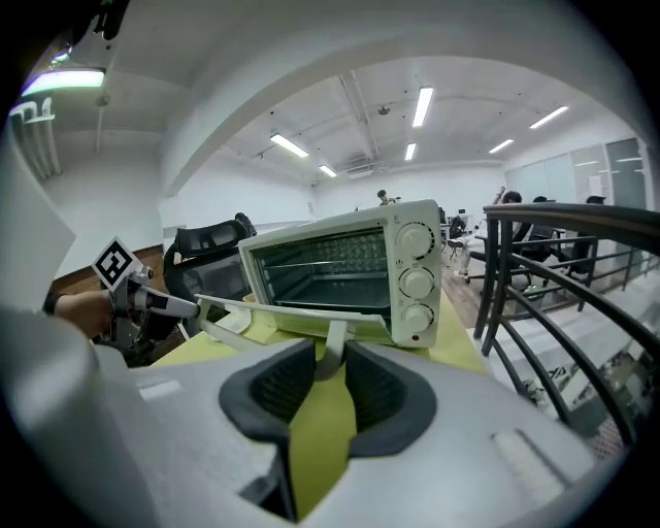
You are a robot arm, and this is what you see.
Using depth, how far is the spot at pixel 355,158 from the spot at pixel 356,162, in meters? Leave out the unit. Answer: 0.26
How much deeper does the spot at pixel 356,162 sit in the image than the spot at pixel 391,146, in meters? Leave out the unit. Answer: 0.85
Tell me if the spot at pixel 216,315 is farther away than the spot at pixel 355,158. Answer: nope
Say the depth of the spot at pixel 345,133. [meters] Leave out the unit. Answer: 3.30
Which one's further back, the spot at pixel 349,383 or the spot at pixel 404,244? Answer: spot at pixel 404,244
